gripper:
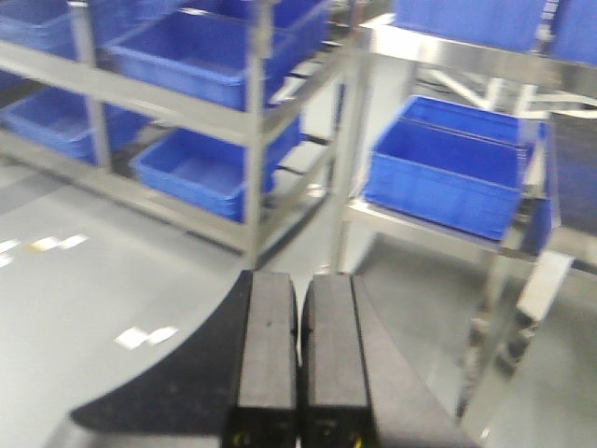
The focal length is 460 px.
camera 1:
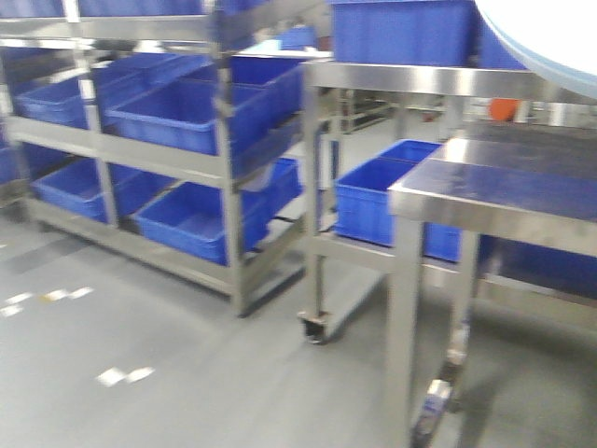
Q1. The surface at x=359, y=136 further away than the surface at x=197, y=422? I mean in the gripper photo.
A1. yes

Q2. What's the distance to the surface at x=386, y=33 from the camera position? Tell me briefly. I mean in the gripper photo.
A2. Depth: 1.05 meters.

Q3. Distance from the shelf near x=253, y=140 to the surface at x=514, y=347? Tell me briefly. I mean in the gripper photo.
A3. Around 0.83 meters.

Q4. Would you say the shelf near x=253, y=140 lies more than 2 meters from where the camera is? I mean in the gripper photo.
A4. no

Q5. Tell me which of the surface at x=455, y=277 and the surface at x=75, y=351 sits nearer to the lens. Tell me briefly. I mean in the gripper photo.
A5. It's the surface at x=75, y=351.

